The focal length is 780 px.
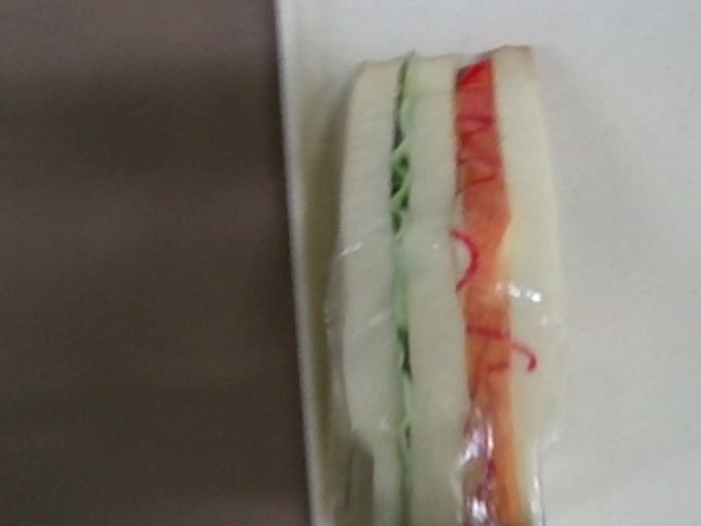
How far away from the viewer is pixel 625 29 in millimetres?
206

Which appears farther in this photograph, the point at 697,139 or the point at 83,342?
the point at 83,342

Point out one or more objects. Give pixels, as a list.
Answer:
- clear-wrapped sandwich [444, 350]

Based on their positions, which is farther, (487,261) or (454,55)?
(454,55)

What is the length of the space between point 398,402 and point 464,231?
38mm

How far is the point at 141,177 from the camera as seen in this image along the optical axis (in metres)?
0.226

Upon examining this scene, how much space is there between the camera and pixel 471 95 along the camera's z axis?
18.0cm

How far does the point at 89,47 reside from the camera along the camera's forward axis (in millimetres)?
216

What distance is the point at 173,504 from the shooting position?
259 mm

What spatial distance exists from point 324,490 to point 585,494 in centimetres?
8.6

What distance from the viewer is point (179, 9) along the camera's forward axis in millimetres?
211

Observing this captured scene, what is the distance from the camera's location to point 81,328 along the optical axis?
24.1cm

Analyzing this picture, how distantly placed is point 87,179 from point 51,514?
11.0cm

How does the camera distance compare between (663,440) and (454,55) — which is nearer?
(454,55)

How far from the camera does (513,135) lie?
0.173 m

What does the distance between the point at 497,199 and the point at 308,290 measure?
0.081m

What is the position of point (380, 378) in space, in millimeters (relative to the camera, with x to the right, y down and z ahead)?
(6, 23, 156)

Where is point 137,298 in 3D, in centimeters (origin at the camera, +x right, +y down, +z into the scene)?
(-6.1, 1.0, 23.8)
